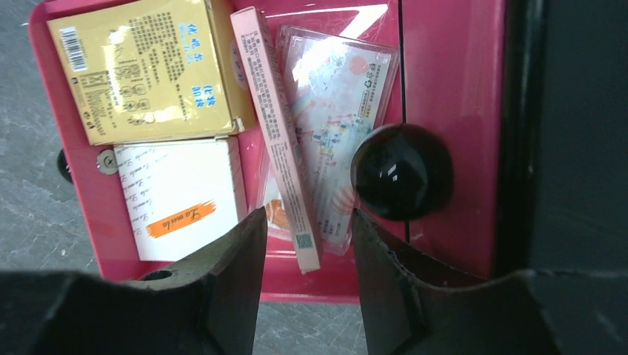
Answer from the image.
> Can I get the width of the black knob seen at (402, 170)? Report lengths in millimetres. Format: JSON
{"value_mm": 30}
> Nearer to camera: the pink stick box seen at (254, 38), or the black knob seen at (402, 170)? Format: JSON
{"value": "black knob"}
